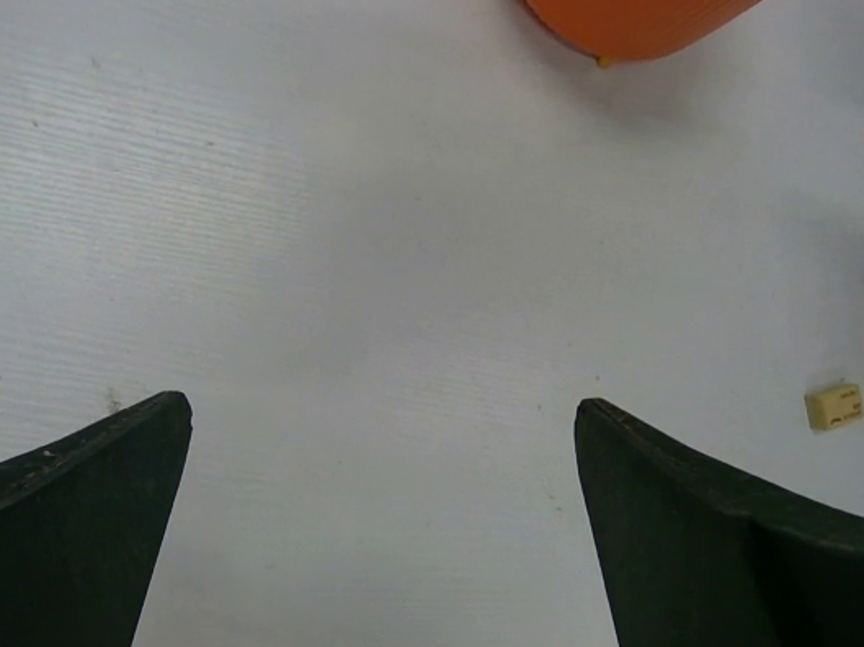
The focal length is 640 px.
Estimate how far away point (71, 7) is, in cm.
27.8
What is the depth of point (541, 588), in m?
0.327
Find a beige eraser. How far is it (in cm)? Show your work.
Position in the image: (833, 406)
Edges: (807, 412), (863, 398)
Apparent size = sqrt((863 - 807)**2 + (412 - 398)**2) = 58 px
Actual size ~ 3.7 cm
Depth = focal length * actual size / apparent size = 640 * 3.7 / 58 = 40.8 cm
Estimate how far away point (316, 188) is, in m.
0.306
